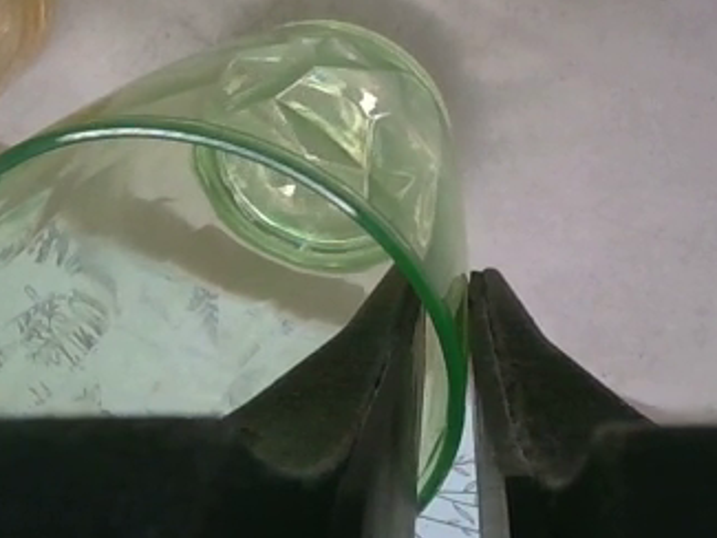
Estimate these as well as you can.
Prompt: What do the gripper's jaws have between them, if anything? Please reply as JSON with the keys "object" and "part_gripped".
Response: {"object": "green transparent glass", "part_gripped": "rim and side wall"}

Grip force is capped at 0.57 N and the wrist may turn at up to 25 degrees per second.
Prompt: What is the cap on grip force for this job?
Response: 0.57 N

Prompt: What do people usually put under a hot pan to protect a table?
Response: A trivet

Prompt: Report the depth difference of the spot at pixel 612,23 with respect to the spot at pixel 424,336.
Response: approximately 5.0 centimeters

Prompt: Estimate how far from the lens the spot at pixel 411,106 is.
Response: approximately 19.1 centimeters

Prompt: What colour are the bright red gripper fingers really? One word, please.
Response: Black

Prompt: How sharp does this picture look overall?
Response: It is a bit soft and grainy, with the nearest parts of the gripper blurred.

